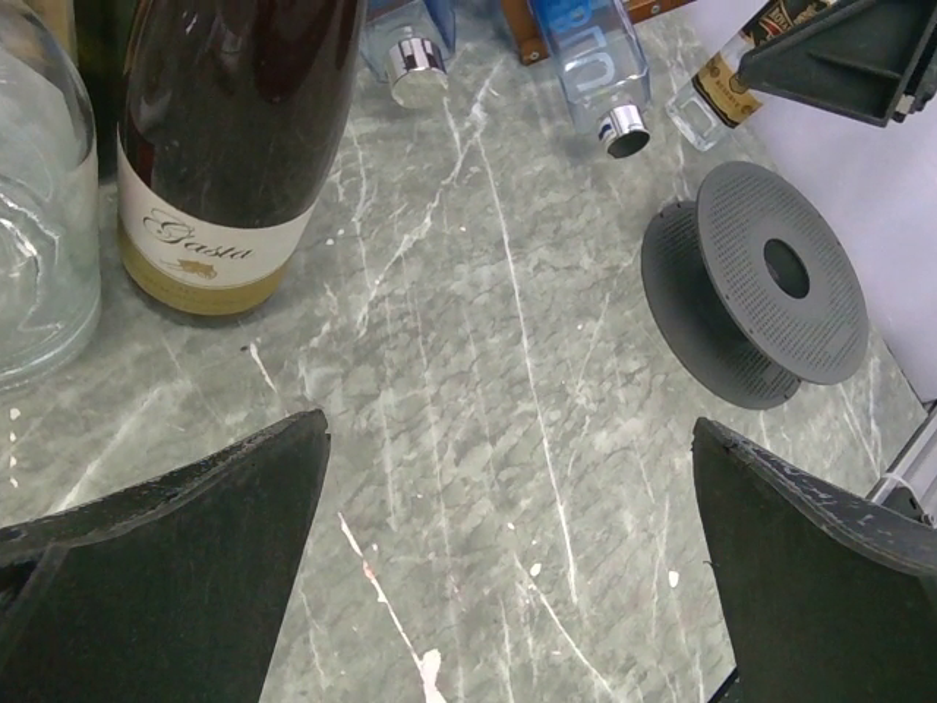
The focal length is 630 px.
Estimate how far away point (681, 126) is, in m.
0.62
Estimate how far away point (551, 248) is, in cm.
46.9
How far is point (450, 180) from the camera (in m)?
0.44
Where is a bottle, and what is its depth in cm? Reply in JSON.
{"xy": [240, 65], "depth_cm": 18.4}
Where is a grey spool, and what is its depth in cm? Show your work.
Location: (753, 292)
Endpoints: (697, 200), (805, 379)
Size in the image = √((805 - 697)² + (379 - 200)²) = 209 px
Actual size ≈ 15.5 cm
Depth = focal length × actual size / size in the image = 630 × 15.5 / 209 = 46.7 cm
